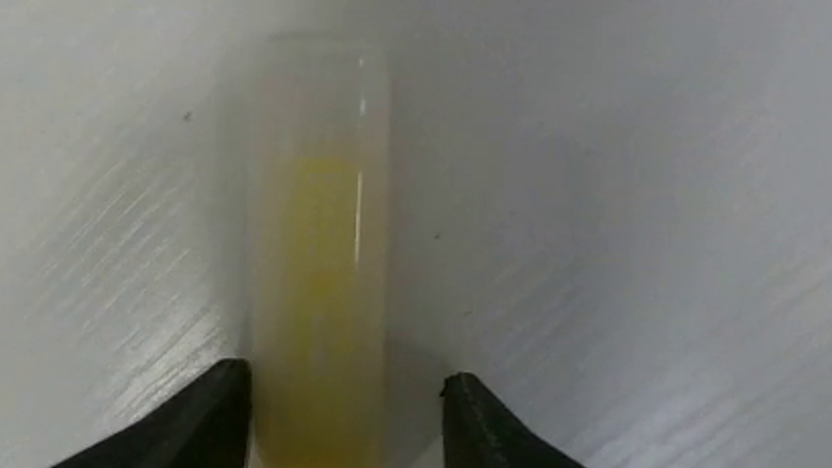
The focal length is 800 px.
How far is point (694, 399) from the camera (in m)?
0.153
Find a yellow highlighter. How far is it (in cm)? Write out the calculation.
Pixel: (318, 143)
Edge pixels: (253, 353), (383, 353)
Apparent size = 383 - 253 = 130 px
Actual size ≈ 2.4 cm
Distance = focal length · actual size / apparent size = 800 · 2.4 / 130 = 14.8 cm
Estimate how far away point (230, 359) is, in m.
0.149
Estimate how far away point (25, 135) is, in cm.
14.5
